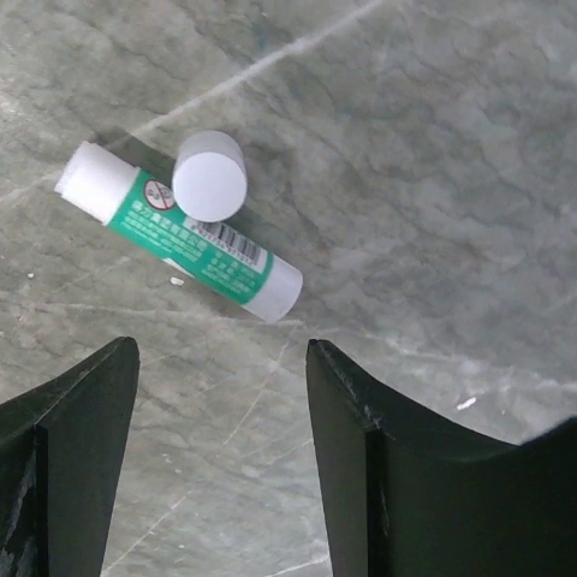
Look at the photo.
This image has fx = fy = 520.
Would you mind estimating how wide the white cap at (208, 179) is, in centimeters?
1.9 cm
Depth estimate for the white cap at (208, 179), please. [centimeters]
13.7 cm
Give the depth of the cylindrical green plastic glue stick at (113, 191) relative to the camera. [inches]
5.5 in
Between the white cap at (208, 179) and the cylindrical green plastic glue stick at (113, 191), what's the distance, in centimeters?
2.6 cm
